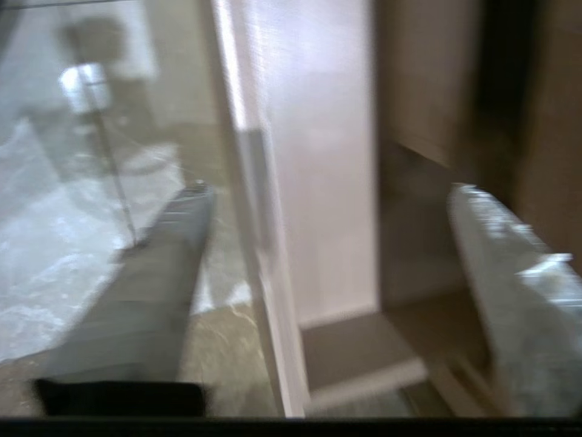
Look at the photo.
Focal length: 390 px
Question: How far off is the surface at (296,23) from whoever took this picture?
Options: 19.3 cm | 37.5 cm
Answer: 37.5 cm

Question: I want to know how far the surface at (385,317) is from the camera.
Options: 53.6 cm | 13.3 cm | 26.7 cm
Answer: 53.6 cm

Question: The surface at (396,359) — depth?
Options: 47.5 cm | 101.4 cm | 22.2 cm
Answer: 47.5 cm

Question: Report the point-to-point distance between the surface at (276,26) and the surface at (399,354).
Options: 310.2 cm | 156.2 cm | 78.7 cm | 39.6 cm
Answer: 39.6 cm

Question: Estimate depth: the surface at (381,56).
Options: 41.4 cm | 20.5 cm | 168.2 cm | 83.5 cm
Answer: 41.4 cm

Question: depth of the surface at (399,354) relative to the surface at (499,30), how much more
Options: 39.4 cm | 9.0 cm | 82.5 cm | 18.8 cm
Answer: 18.8 cm

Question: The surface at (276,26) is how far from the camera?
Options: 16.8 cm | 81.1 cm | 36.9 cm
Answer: 36.9 cm

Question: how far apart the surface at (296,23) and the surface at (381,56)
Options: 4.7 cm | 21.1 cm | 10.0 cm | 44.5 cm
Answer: 10.0 cm

